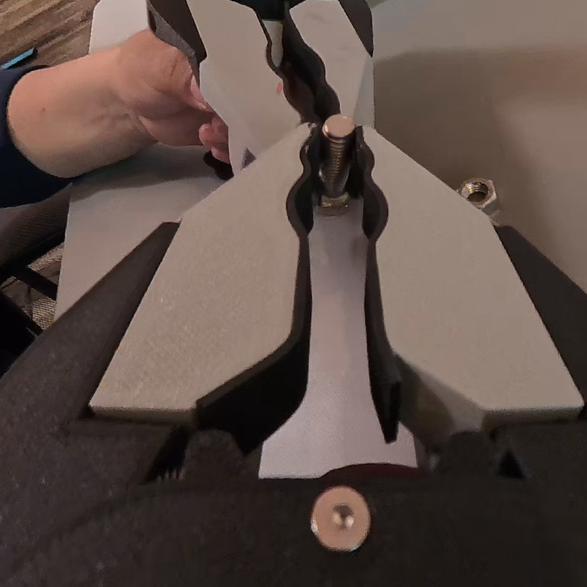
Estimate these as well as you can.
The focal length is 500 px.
Tell me if the bolt seen at x=335, y=162 is beyond 19 cm from the camera. (yes/no)
No
Figure out whether the point at x=449, y=262 or the point at x=170, y=187 is nearer the camera.
The point at x=449, y=262
Please identify which of the point at x=125, y=147 and the point at x=449, y=239 is nearest the camera.
The point at x=449, y=239
Please determine how far apart the bolt seen at x=335, y=162 and the point at x=175, y=255 are.
Around 6.4 cm
What depth does the camera see the point at x=175, y=255 at?
Around 9.1 cm
What is the depth value of the point at x=397, y=285?
Around 8.2 cm
Work out how far the point at x=375, y=285 is from the camera's viewpoint.
Around 8.3 cm
Estimate the distance that separates the point at x=125, y=147 and the point at x=397, y=285.
Around 31.3 cm
